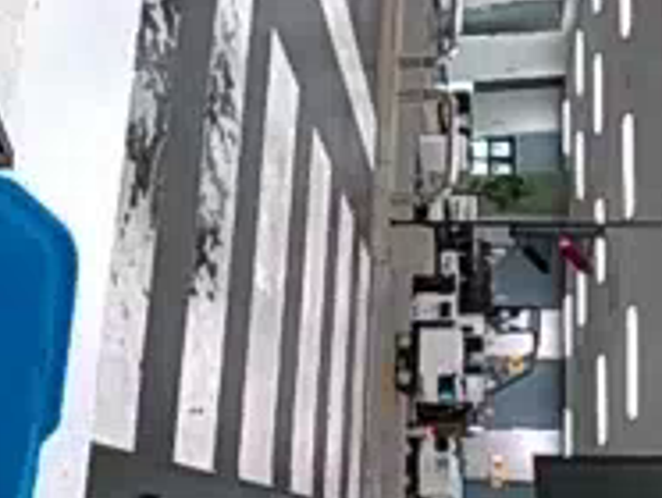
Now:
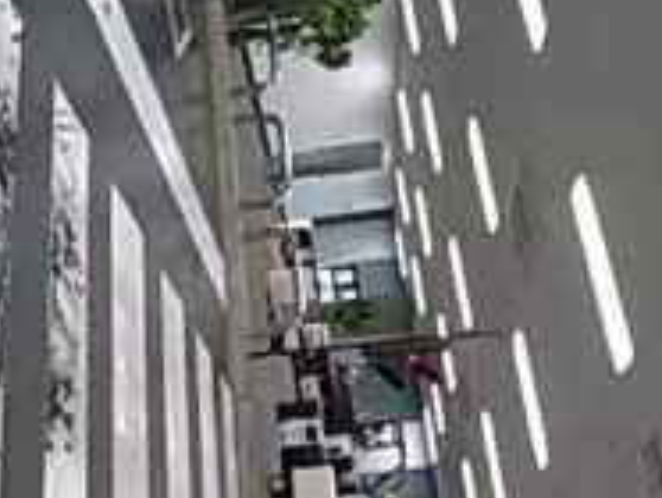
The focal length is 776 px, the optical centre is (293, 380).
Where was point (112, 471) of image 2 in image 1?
[249, 323]
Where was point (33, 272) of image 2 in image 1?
[190, 117]
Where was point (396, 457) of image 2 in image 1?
[529, 343]
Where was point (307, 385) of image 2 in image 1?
[447, 260]
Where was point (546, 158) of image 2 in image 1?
out of view
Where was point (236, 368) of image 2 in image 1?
[377, 233]
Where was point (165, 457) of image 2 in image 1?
[299, 315]
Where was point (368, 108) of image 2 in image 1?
out of view
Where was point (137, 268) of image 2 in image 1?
[289, 121]
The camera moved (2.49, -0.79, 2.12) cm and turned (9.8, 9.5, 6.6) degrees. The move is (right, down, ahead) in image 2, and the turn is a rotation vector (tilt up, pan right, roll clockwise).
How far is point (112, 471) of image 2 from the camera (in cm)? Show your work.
Match in image 1: (249, 323)
Lens distortion: small
Corrected for the turn = (249, 323) rotated by (-9.8, -9.5, -6.6) degrees = (118, 470)
Shift in x = 118 - 112 = 6 px, too small to triangulate
Estimated depth ~ 340.5 cm
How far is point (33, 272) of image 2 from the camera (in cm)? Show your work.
Match in image 1: (190, 117)
Lens distortion: small
Corrected for the turn = (190, 117) rotated by (-9.8, -9.5, -6.6) degrees = (40, 272)
Shift in x = 40 - 33 = 7 px, too small to triangulate
Estimated depth ~ 279.7 cm
